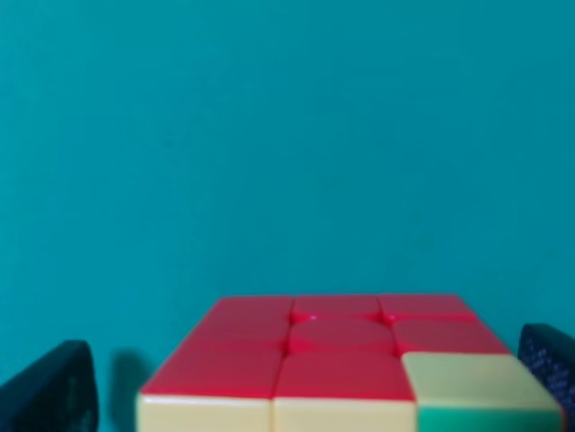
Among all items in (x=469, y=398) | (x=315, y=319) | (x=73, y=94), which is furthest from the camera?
(x=73, y=94)

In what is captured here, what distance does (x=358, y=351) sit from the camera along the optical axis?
8.7 cm

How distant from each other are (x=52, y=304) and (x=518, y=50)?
12.1 centimetres

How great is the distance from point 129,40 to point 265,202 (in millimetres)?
47

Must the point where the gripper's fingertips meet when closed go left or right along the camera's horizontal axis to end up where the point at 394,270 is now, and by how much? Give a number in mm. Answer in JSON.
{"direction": "right", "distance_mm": 21}

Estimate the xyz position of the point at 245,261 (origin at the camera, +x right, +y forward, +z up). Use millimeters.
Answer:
(-9, 127, -10)

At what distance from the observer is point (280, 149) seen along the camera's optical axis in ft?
0.405

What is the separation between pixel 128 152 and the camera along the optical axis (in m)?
0.126

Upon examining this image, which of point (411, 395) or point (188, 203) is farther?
point (188, 203)

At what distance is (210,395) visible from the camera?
0.234ft

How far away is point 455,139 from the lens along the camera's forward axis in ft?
0.398

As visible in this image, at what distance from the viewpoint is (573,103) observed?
0.119 m

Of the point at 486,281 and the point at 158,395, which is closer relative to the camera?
the point at 158,395

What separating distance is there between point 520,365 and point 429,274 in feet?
0.146

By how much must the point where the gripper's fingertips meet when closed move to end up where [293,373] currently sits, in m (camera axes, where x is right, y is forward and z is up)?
(-0.003, -0.042, 0.009)

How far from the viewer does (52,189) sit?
127mm

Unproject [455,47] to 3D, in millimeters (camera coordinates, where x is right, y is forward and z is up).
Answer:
(37, 119, 38)

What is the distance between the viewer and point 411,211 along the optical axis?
12.3 cm

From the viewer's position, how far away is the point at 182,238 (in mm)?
127

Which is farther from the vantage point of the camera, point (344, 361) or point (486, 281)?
point (486, 281)

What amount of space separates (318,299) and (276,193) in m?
0.026

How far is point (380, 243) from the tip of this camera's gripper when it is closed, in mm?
31

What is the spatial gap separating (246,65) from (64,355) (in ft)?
0.236

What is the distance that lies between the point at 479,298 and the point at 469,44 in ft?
0.185

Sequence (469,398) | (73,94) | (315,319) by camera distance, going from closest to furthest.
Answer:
(469,398) → (315,319) → (73,94)

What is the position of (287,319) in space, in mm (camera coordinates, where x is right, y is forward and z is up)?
(1, 105, -19)
